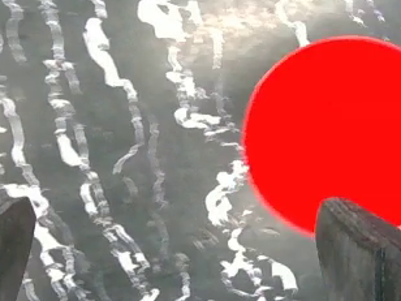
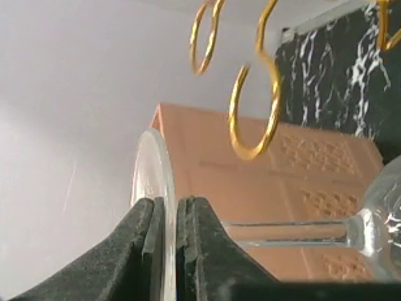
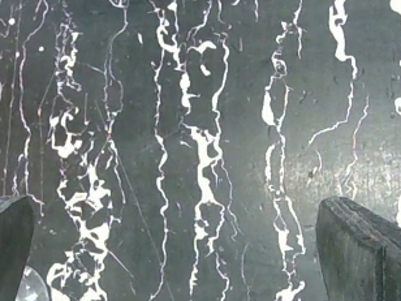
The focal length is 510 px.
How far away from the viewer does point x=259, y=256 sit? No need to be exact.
about 38 centimetres
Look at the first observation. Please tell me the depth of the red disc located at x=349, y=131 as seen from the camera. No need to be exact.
about 21 centimetres
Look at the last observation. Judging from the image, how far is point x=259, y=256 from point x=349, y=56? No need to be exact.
about 17 centimetres
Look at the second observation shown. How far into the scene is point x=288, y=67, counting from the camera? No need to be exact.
about 86 centimetres
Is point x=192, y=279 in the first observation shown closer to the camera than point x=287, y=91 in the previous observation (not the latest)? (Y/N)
Y
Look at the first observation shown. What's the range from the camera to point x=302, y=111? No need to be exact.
about 21 centimetres
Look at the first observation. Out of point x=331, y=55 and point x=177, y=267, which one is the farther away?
point x=177, y=267
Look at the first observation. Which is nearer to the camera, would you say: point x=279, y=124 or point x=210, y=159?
point x=279, y=124
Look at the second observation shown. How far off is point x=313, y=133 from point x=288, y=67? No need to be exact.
about 29 centimetres
